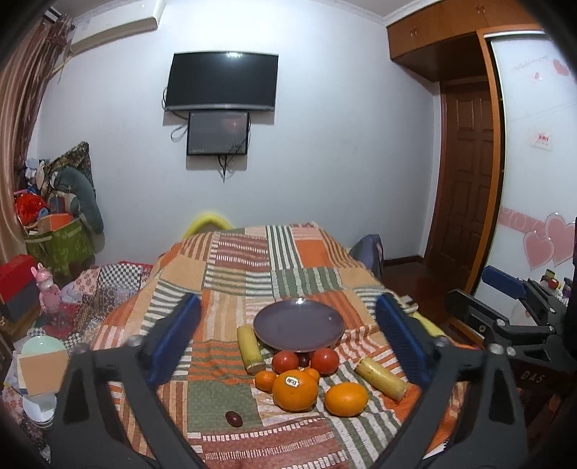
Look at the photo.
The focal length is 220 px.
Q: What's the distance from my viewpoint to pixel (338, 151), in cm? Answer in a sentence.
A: Pixel (338, 151) has a depth from the camera of 157.8 centimetres.
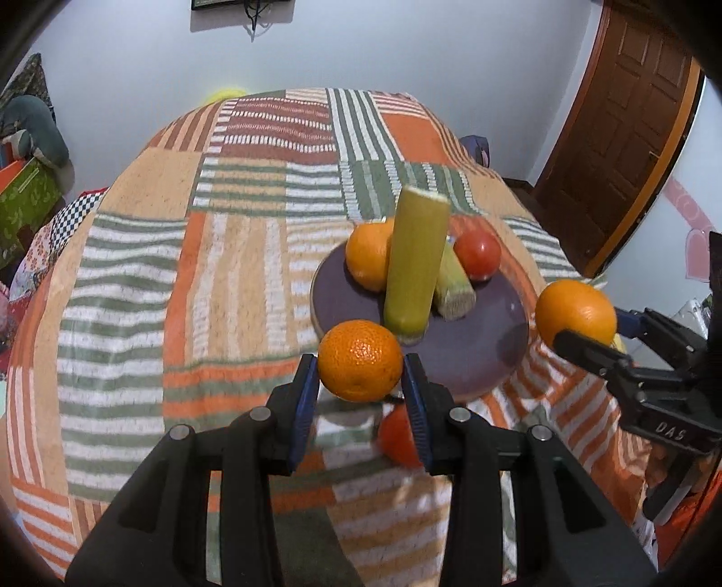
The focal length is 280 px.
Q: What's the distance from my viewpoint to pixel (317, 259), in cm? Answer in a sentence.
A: Pixel (317, 259) has a depth from the camera of 26.4 centimetres.
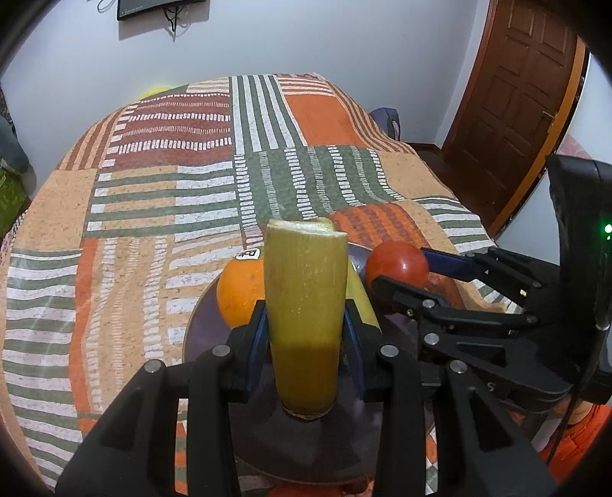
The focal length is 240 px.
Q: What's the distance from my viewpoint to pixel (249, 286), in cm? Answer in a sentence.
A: Pixel (249, 286) has a depth from the camera of 13.4 centimetres.
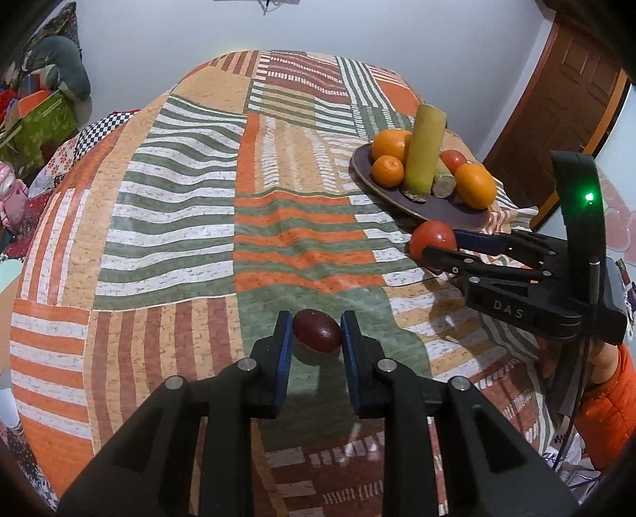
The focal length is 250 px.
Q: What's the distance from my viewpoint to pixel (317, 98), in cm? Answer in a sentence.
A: Pixel (317, 98) has a depth from the camera of 39.6 centimetres.
